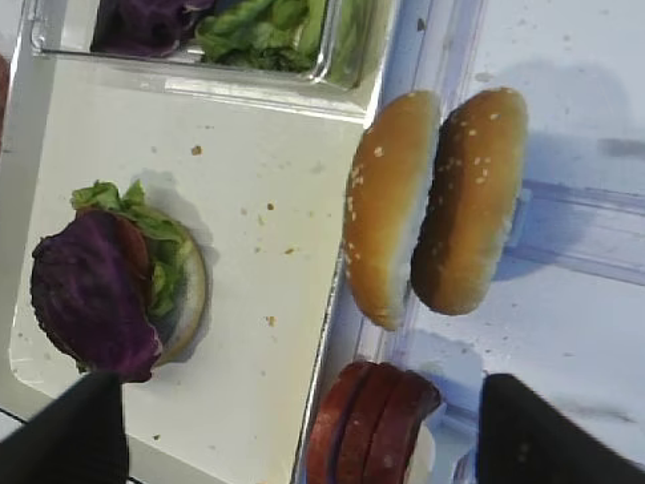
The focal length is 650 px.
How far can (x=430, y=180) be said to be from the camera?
21.1 cm

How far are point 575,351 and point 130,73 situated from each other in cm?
29.6

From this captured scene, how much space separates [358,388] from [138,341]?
13.0cm

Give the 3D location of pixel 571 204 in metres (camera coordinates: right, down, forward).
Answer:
(0.108, -0.016, 0.287)

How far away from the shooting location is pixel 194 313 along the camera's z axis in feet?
1.185

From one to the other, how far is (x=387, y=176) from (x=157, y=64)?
201 mm

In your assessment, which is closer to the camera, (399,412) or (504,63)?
(399,412)

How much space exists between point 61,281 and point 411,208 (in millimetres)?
216

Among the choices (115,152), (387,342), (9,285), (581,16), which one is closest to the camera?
(581,16)

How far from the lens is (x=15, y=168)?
0.424m

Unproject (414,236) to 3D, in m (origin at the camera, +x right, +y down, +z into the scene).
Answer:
(0.029, -0.002, 0.207)

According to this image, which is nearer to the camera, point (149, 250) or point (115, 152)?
point (149, 250)

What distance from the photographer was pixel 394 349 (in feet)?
1.055

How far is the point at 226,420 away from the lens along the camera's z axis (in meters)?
0.364

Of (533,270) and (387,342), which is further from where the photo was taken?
(387,342)

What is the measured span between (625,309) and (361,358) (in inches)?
4.84

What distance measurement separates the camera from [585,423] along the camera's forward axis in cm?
28.3

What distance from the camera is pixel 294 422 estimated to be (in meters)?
0.344

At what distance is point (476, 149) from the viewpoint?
8.73 inches

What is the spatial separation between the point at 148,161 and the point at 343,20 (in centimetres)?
15.5

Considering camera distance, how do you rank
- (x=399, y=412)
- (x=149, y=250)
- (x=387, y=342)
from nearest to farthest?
(x=399, y=412) → (x=387, y=342) → (x=149, y=250)

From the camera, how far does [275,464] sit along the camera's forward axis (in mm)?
348

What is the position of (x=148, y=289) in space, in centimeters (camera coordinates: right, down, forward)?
(-9.3, 2.5, 34.5)
